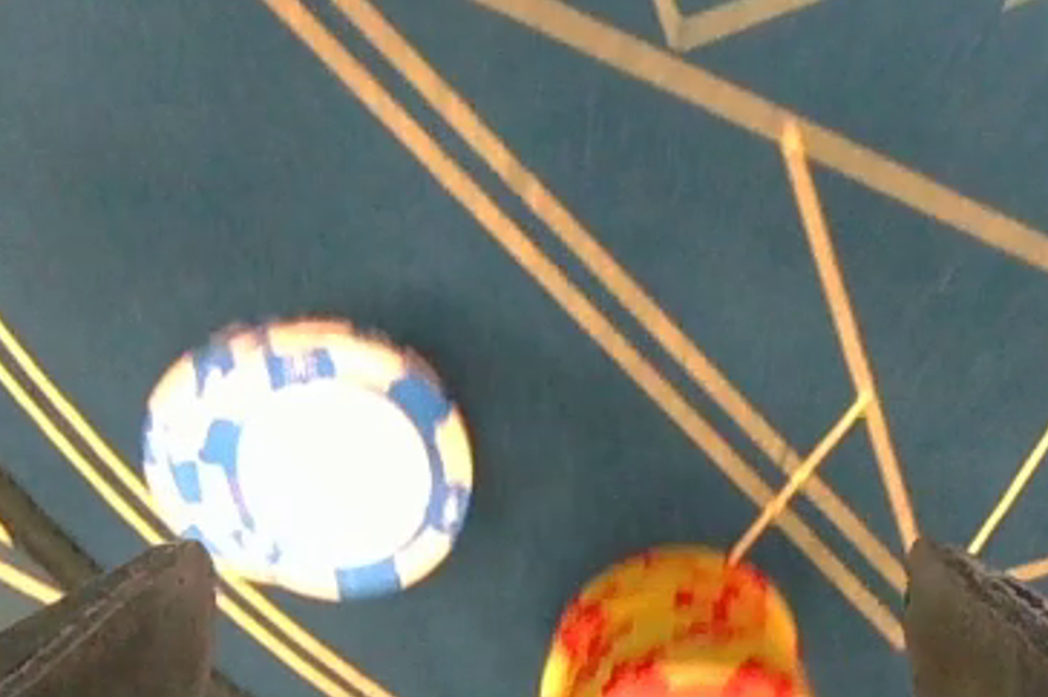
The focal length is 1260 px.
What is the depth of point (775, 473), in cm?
20.3
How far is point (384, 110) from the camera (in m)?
0.182
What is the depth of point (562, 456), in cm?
20.3
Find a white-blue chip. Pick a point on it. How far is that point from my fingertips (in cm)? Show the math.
Where the fingertips would meet: at (551, 643), depth ≈ 14.8 cm
White-blue chip: at (312, 468), depth ≈ 18.2 cm
Forward = object depth - fingertip depth = 18.2 - 14.8 = 3.4 cm
Right of the fingertips ≈ -3.5 cm
Down from the fingertips ≈ -1.9 cm
Total distance = sqrt(forward^2 + right^2 + down^2) = sqrt(3.4^2 + (-3.5)^2 + (-1.9)^2) = 5.2 cm
